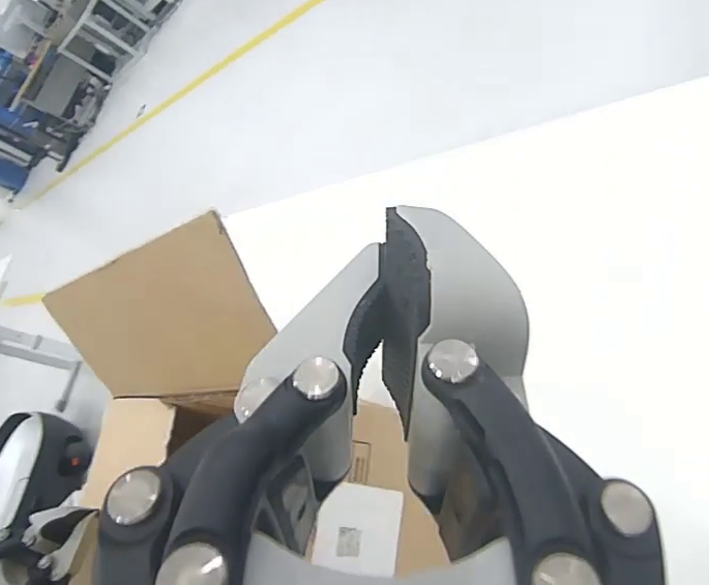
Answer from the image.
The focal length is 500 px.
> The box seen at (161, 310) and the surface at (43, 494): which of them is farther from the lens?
surface at (43, 494)
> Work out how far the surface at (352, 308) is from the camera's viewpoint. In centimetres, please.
10.7
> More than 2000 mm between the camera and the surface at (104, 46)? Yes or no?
Yes.
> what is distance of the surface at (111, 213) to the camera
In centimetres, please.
343.1
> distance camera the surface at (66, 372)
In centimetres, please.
279.4
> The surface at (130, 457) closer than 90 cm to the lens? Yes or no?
Yes.
